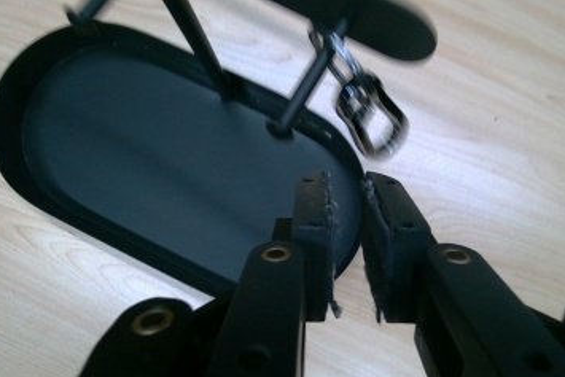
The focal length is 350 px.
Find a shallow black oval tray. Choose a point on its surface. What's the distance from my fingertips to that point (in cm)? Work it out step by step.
Where the fingertips would meet: at (345, 209), depth ≈ 11.2 cm
Shallow black oval tray: at (153, 163), depth ≈ 28.1 cm
Ahead = object depth - fingertip depth = 28.1 - 11.2 = 16.9 cm
Right of the fingertips ≈ -14.2 cm
Down from the fingertips ≈ -2.8 cm
Distance = √(ahead² + right² + down²) = √(16.9² + (-14.2)² + (-2.8)²) = 22.3 cm
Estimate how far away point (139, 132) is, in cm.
28.4
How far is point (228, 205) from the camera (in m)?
0.276
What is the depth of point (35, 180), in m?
0.275
